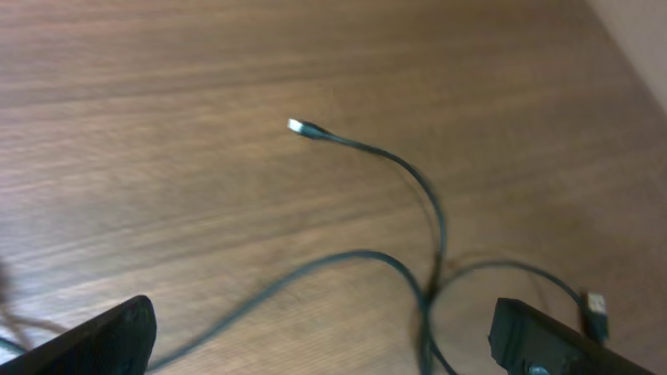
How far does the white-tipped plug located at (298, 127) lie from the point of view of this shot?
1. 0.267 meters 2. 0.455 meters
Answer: 1.
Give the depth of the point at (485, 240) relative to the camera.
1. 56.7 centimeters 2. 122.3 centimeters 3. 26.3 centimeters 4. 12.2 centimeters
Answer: 3.
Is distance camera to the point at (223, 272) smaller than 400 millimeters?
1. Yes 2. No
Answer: 1.
